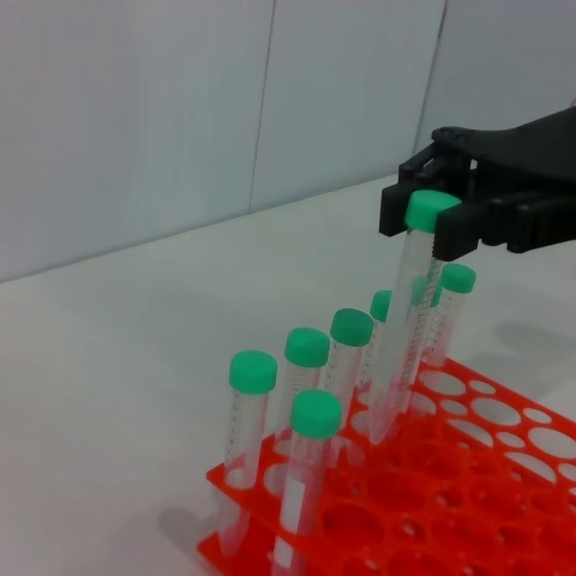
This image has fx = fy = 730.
Quick check: the green cap at (315, 419) wider than 50 mm? Answer in JSON. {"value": false}
So how far is the test tube at (253, 369) from the green cap at (315, 419)? I need it in millimeters. A rough figure will do. Answer in JSON. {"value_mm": 39}
